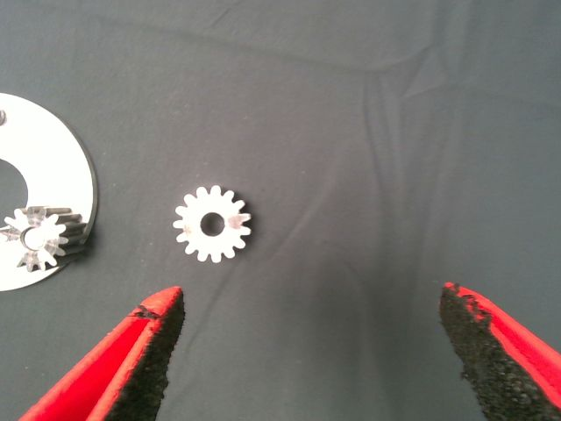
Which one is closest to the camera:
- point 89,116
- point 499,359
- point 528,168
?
point 499,359

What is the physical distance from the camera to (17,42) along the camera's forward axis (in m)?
0.24

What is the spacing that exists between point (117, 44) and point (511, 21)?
1.002 ft

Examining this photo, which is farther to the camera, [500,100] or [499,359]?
[500,100]

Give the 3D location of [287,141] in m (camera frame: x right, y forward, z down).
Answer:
(0.002, 0.258, -0.049)

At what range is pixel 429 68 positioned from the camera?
0.26 metres

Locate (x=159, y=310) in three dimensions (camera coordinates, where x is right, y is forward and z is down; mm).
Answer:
(-31, 81, 25)

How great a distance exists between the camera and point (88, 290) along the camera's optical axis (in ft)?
0.82

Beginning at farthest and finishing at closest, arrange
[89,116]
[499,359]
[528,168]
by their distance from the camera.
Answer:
[528,168] > [89,116] > [499,359]

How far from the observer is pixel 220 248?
0.749 ft

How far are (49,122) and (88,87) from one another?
37 millimetres

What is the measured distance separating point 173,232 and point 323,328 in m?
0.14

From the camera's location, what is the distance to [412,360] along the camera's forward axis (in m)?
0.27

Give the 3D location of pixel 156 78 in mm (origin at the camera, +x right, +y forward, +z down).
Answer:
(-97, 250, -95)

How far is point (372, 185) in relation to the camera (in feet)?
0.86

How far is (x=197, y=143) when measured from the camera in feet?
0.83

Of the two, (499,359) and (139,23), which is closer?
(499,359)

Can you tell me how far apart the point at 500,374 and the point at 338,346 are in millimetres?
205

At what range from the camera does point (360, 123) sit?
26.0cm

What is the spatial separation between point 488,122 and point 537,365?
24.9cm

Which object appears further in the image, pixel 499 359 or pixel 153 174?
pixel 153 174

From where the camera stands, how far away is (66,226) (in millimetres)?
220

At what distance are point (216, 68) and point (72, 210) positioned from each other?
0.15 m
